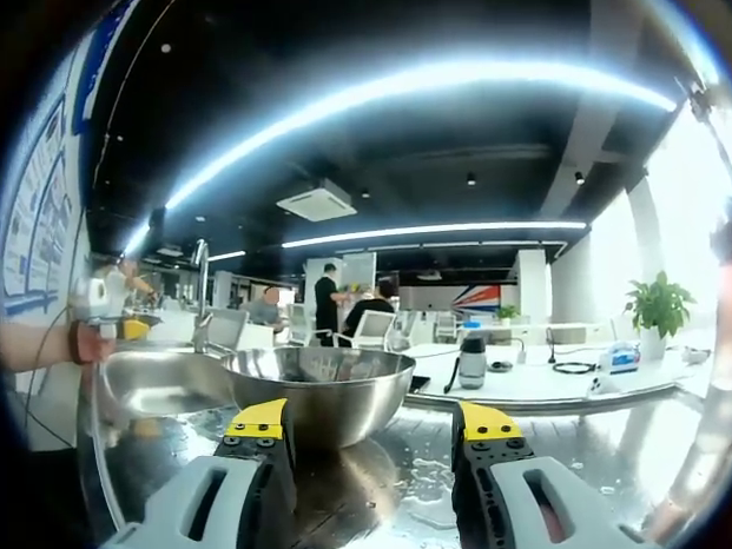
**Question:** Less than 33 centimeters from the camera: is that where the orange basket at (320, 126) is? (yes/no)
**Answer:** I'd need a view that shows the orange basket, and this one doesn't.

**Question:** Give the pixel coordinates of the bowl.
**Answer:** (317, 394)

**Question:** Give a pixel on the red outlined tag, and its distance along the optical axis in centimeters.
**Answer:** I'd need a view that shows the red outlined tag, and this one doesn't.

**Question:** If I'm looking through this camera, how far away is the wet counter at (542, 448)? Reply in plain English.
**Answer:** Roughly 15 centimeters.

**Question:** What's the distance from my viewpoint to the spot at pixel (485, 299)? Reply in plain English.
**Answer:** Maybe 492 centimeters.

